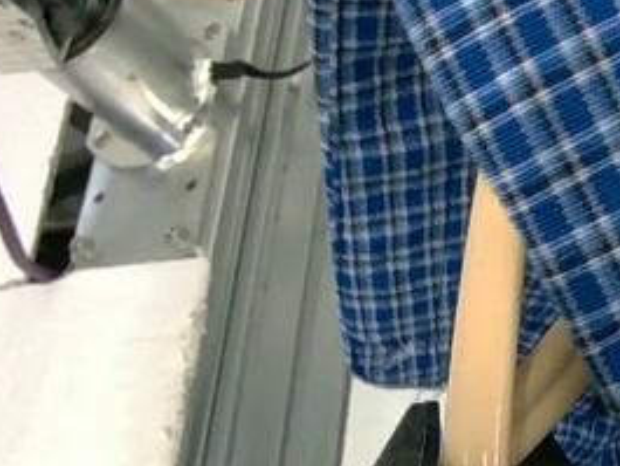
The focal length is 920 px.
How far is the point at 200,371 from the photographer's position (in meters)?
0.46

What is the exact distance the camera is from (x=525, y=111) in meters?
0.11

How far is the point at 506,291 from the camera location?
113mm

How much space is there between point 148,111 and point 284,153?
0.231 feet

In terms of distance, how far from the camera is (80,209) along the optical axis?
53.0 centimetres

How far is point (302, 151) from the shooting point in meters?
0.50

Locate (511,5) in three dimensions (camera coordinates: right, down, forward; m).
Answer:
(0.024, -0.027, 0.110)

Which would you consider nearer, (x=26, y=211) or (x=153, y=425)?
(x=153, y=425)

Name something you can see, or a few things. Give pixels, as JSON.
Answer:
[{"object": "hanger", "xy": [476, 354]}]

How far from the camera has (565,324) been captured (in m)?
0.12

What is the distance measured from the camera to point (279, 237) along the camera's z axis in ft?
1.57

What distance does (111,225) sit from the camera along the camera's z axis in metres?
0.51

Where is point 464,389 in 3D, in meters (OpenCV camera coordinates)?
(0.019, 0.020, 0.112)

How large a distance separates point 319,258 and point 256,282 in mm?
37

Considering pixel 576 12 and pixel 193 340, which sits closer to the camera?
pixel 576 12

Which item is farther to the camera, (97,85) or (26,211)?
(26,211)

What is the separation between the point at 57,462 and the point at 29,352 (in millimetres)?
69
